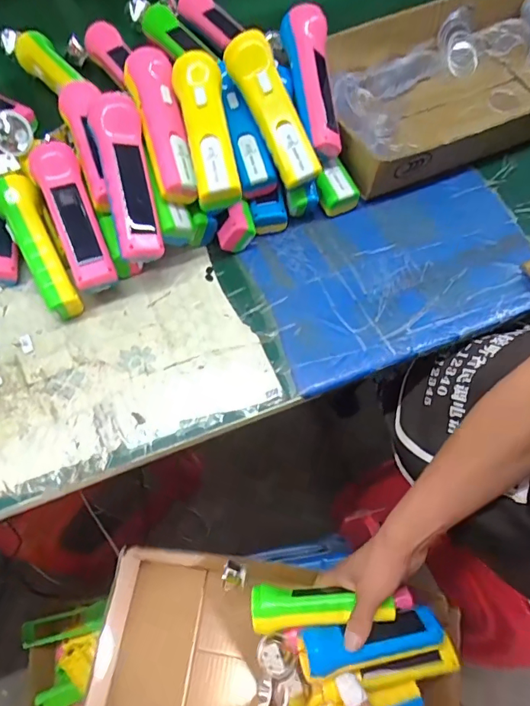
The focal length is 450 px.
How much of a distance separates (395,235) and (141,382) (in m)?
0.33

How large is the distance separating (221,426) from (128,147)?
29.2cm

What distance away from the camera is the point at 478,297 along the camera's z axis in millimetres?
512

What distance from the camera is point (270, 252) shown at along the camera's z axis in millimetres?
534

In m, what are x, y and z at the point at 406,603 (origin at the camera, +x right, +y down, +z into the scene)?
(0.165, 0.293, 0.526)

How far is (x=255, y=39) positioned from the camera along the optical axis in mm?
485

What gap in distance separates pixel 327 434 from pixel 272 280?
714mm

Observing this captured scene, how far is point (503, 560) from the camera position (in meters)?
0.46

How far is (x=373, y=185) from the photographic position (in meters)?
0.55

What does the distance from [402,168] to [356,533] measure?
703 millimetres

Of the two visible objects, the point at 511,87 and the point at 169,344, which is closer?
the point at 169,344

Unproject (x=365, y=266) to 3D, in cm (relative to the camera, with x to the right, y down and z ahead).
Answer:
(11.3, -9.8, 52.1)

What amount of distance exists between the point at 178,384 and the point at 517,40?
26.88 inches

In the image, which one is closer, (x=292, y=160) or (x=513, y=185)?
(x=292, y=160)

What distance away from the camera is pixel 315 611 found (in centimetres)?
49.0

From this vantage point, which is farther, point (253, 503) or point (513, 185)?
point (253, 503)

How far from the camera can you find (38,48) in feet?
2.04

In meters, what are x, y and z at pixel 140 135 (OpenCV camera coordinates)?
(-0.126, -0.218, 0.462)

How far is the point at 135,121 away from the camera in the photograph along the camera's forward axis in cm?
46.1

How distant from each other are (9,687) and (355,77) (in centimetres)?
133.3

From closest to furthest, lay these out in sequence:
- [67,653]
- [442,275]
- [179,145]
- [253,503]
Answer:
[179,145] < [442,275] < [67,653] < [253,503]

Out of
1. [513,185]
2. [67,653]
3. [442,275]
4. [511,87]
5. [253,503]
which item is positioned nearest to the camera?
[442,275]

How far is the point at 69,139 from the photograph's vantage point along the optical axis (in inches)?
20.74
